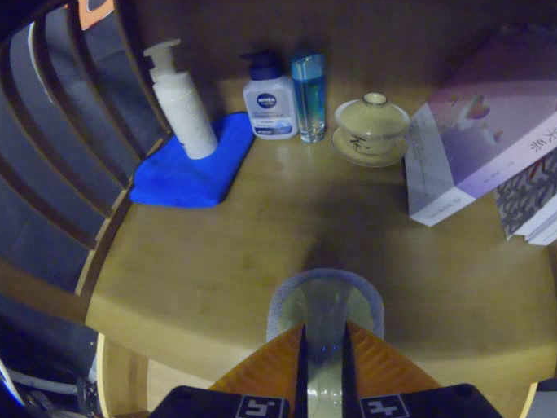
Looking through the camera, the spot at <441, 306> is about 0.177 m away.
In this image, the depth of the spot at <296, 182> is roughly 0.290 m.
The vector from the spot at <296, 182> to the spot at <309, 243> has a length of 0.086 m.
The distance between the lens and the spot at <416, 332> is 0.169 m.
Looking through the camera, the spot at <301, 361> is about 0.093 m away.
The distance from the camera to the spot at <387, 141> is 0.243 m.
From where the picture was taken, the spot at <309, 243> is about 0.241 m away.
